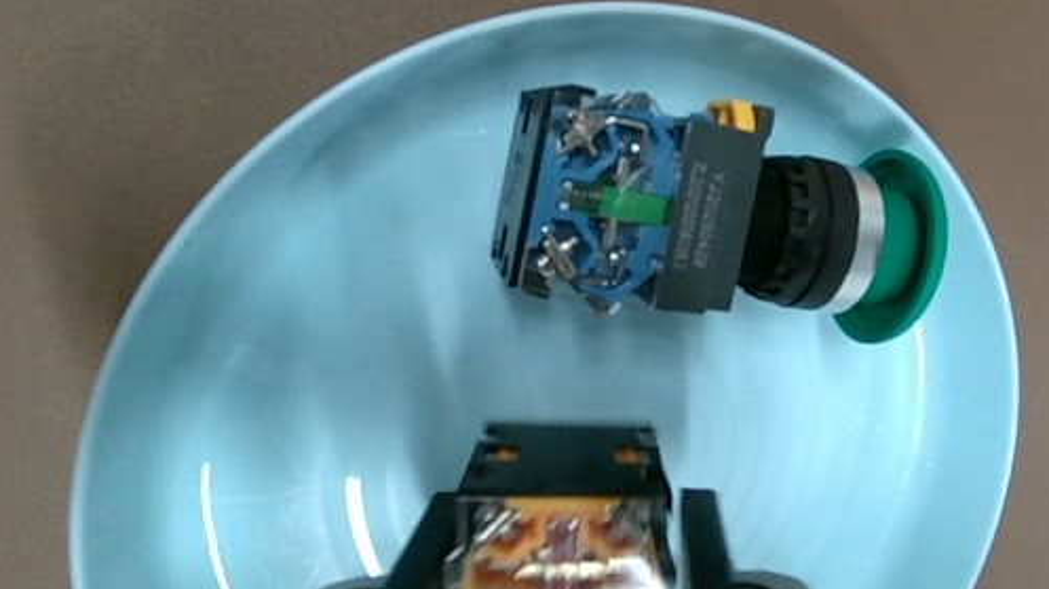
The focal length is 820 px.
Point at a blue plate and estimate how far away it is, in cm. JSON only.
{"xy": [319, 343], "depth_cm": 15.1}
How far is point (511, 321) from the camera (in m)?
0.162
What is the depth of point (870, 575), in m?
0.201
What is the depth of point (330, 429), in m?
0.155
